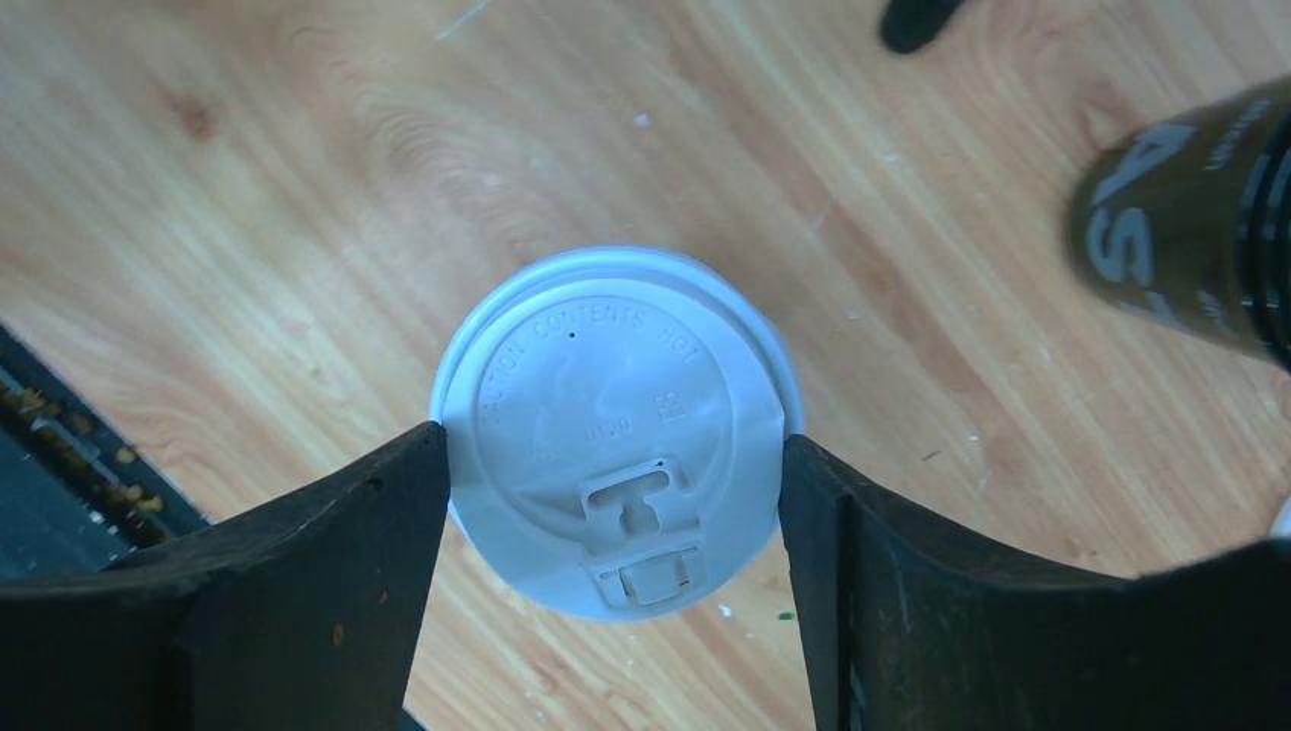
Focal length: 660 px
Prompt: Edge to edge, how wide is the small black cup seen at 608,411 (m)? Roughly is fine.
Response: 0.08

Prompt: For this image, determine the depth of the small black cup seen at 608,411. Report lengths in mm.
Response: 143

